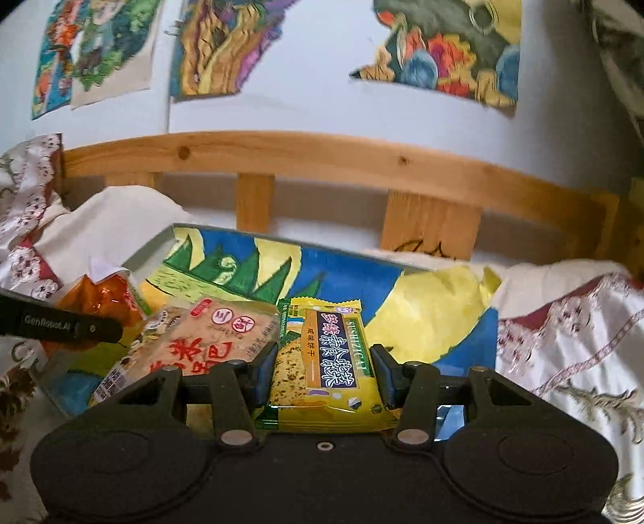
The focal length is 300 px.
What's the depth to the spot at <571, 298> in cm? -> 21.4
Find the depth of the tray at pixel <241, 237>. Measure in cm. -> 31.2
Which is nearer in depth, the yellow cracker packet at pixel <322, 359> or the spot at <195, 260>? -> yellow cracker packet at pixel <322, 359>
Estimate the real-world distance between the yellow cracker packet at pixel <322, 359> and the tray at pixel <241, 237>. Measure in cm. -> 21.8
